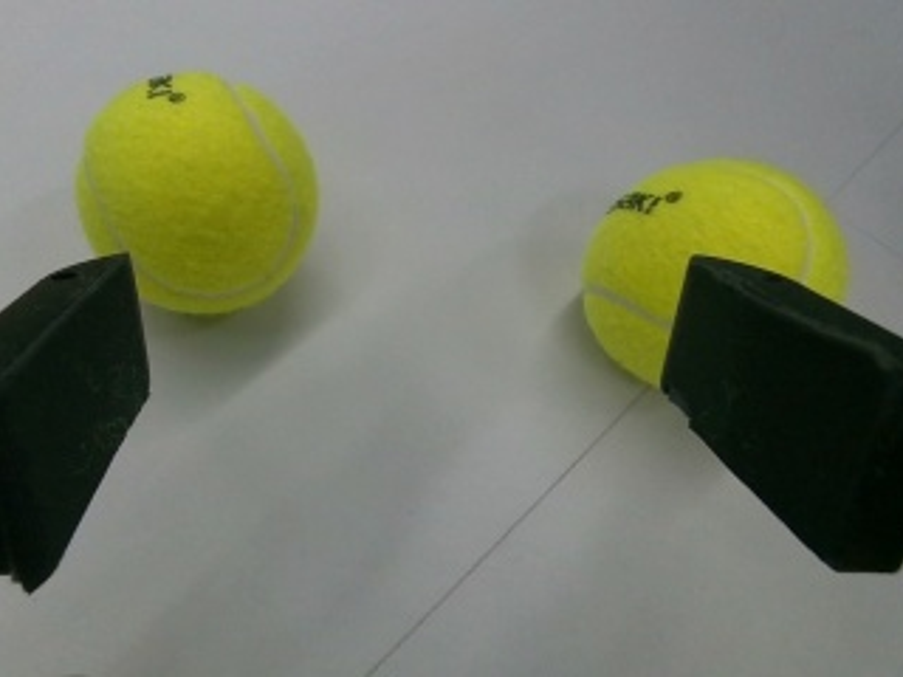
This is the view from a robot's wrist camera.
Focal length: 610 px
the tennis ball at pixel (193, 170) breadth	2.4 in
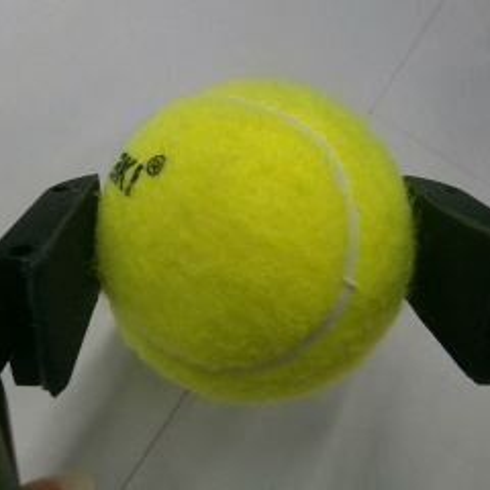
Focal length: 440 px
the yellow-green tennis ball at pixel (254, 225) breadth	2.1 in
